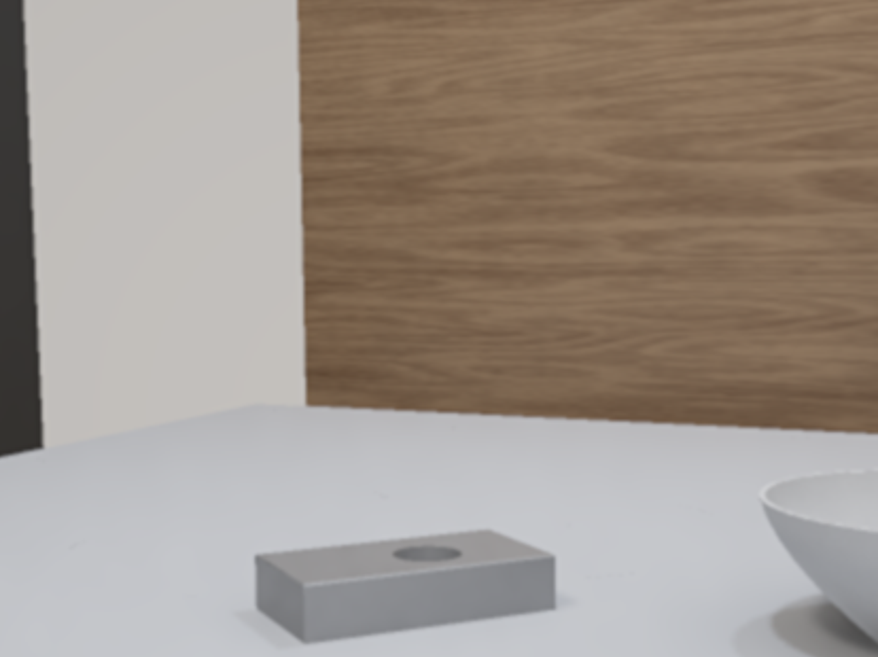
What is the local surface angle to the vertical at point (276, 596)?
0°
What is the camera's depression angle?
4°
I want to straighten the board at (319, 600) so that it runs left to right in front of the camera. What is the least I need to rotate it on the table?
26°
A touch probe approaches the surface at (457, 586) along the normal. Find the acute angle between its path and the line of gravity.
90°
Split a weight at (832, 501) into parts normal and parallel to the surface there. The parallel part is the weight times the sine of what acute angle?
62°
